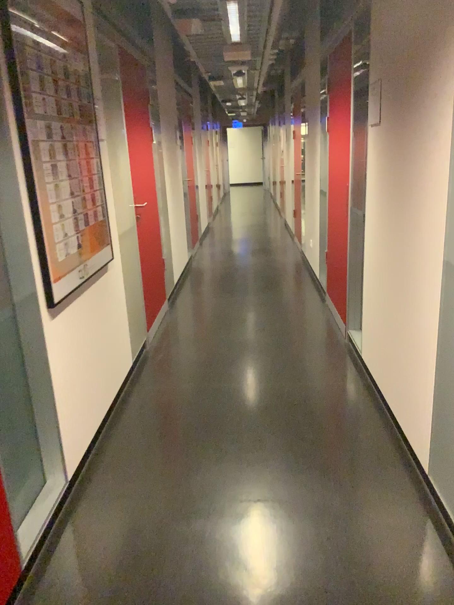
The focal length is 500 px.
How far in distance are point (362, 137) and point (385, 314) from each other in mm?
1386

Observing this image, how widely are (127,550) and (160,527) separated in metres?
0.16

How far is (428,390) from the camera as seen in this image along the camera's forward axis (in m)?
1.93

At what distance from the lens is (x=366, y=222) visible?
2.96 metres

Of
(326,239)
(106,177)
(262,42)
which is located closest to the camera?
(106,177)

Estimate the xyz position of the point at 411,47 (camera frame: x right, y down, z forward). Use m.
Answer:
(0.74, -0.99, 2.00)

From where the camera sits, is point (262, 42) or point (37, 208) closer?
point (37, 208)

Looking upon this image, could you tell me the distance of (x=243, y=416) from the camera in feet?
9.03

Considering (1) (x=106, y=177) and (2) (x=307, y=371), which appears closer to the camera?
(1) (x=106, y=177)

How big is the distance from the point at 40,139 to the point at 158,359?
195 centimetres

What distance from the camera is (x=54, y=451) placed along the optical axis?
2.11m

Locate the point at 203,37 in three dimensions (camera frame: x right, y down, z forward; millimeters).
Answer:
(-197, -2250, 4391)

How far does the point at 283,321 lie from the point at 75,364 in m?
2.24

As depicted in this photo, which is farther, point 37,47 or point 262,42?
point 262,42

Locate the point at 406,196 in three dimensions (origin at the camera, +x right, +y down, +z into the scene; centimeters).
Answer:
(78, -43, 216)

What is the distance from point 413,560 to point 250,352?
1973mm

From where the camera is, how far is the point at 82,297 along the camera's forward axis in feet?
7.70

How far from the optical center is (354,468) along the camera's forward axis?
2.26m

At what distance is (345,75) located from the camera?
3.31m

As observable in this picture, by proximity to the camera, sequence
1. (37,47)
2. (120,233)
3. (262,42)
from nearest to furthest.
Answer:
1. (37,47)
2. (120,233)
3. (262,42)

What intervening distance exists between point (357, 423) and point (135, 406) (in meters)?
1.24

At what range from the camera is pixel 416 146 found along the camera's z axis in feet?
6.58

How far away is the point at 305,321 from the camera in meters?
4.19
